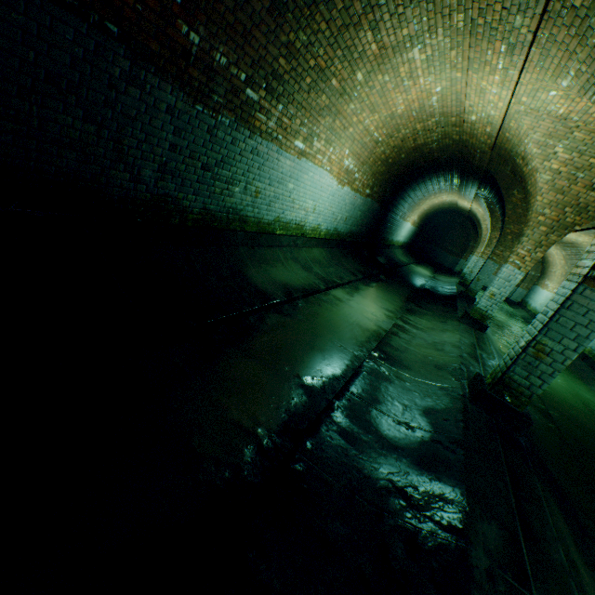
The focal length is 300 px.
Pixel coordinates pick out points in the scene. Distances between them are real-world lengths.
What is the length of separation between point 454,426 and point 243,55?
16.2 ft

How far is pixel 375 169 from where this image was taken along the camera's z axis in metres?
9.18

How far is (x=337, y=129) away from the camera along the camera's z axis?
20.2ft

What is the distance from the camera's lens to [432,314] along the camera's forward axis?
8688 millimetres

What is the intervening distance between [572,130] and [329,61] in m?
4.70

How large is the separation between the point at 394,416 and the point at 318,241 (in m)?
6.06

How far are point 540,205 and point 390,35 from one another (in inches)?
204

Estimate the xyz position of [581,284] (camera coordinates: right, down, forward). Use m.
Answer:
(3.05, -0.14, 3.19)

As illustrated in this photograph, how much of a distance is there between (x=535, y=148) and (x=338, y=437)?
7.25 metres

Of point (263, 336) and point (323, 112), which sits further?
point (323, 112)

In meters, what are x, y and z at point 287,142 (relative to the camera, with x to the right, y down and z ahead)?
(-0.17, -2.73, 5.24)

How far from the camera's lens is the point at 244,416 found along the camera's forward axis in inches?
106

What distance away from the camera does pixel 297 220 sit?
23.5ft

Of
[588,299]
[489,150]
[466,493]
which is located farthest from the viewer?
[489,150]

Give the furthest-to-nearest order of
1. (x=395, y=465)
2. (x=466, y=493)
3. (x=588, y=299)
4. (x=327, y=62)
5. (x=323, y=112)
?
(x=323, y=112), (x=327, y=62), (x=588, y=299), (x=395, y=465), (x=466, y=493)

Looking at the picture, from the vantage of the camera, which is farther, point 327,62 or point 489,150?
point 489,150

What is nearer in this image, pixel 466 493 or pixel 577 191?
pixel 466 493

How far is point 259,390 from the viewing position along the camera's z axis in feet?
10.0

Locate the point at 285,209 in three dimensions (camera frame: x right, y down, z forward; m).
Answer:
(-0.25, -1.90, 6.44)

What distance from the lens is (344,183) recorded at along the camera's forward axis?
8.11 meters

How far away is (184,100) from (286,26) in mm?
1652

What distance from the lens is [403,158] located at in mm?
9781

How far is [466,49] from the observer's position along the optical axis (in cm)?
479
